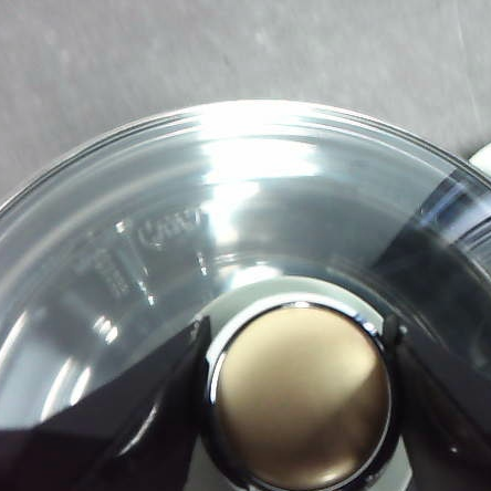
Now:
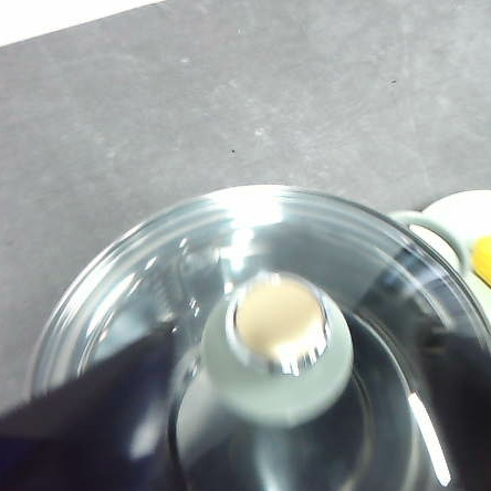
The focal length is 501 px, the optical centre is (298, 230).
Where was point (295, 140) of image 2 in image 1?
[308, 51]
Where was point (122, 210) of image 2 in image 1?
[77, 134]
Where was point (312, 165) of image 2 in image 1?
[329, 85]
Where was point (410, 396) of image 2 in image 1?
hidden
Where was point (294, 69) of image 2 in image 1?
out of view
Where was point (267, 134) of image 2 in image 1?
[271, 40]
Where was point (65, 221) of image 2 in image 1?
[2, 146]
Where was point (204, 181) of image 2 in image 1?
[187, 101]
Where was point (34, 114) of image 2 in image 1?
out of view
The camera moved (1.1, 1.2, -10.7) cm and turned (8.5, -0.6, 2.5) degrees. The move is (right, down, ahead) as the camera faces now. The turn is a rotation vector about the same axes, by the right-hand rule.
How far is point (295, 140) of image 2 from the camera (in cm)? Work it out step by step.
Match in image 1: (308, 51)
Lens distortion: small
Corrected for the turn = (308, 51) rotated by (-8.5, 0.6, -2.5) degrees = (307, 131)
Disparity in x = 307 - 295 = 12 px
Pixels from centre = 307 - 298 = 9 px
Depth = (focal length × move right - pixels from centre × move ahead) / disparity = (501 × 1.1 - 9 × (-10.7)) / 12 = (551.1 - (-96.3)) / 12 = 647.4 / 12 = 53.9 cm
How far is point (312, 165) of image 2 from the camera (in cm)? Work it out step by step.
Match in image 1: (329, 85)
Lens distortion: small
Corrected for the turn = (329, 85) rotated by (-8.5, 0.6, -2.5) degrees = (329, 161)
Disparity in x = 329 - 312 = 17 px
Pixels from centre = 329 - 298 = 31 px
Depth = (focal length × move right - pixels from centre × move ahead) / disparity = (501 × 1.1 - 31 × (-10.7)) / 17 = (551.1 - (-331.7)) / 17 = 882.8 / 17 = 51.9 cm
